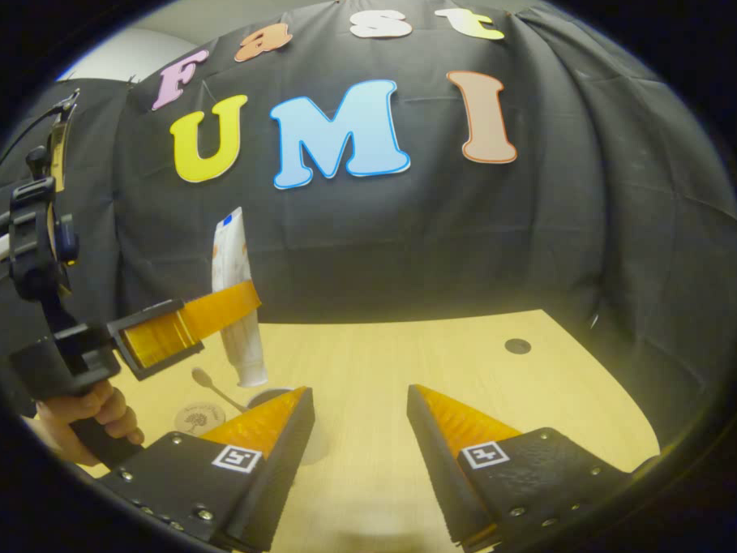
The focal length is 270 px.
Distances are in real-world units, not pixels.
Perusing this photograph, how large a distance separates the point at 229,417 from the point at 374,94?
0.848 meters

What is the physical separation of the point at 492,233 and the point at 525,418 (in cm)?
49.8

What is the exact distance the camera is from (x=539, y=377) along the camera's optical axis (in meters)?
0.326

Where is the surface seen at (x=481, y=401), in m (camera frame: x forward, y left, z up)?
(0.309, -0.163, -0.202)

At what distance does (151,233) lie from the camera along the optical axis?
69.7cm

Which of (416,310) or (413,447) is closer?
(413,447)

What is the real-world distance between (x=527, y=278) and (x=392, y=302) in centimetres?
38.8

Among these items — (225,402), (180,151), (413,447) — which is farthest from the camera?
(180,151)

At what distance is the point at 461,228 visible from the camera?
0.611 metres

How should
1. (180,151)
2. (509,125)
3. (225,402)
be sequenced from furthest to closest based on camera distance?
(180,151) → (509,125) → (225,402)

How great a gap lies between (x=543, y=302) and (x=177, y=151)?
1.306 metres

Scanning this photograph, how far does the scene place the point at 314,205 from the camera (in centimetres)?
64.1

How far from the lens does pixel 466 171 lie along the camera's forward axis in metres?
0.563

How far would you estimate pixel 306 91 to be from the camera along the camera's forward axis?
54.6 cm

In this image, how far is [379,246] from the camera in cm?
65.1

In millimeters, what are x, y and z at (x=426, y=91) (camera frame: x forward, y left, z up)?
(506, -156, 550)

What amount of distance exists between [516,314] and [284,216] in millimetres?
653

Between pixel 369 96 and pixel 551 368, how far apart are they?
0.799m

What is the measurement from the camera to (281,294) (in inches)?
28.39

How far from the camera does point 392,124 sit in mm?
550

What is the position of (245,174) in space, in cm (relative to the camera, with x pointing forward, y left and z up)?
(63.5, 35.0, 33.1)

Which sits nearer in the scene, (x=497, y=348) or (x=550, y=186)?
(x=497, y=348)

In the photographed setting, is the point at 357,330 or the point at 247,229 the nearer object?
the point at 357,330
